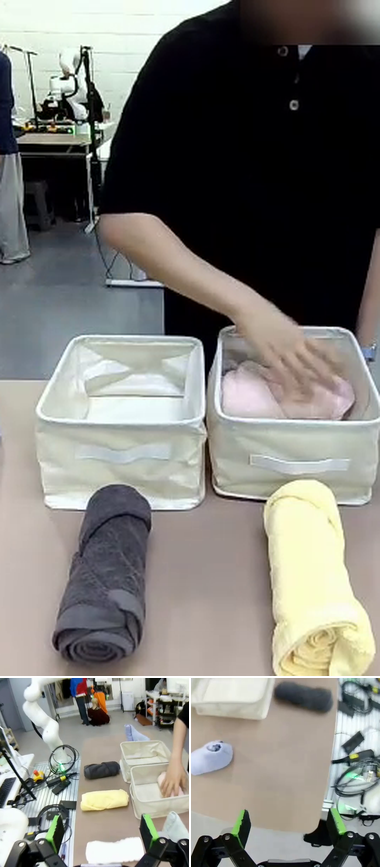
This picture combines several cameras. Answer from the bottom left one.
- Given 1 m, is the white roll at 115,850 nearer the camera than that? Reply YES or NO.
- YES
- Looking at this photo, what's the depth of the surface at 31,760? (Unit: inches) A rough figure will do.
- 51 in
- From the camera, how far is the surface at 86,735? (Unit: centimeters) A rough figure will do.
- 324 cm
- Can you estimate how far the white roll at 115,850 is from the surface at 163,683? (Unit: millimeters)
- 3649 mm
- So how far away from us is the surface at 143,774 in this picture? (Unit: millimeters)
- 699 mm
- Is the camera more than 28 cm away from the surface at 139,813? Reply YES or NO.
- YES
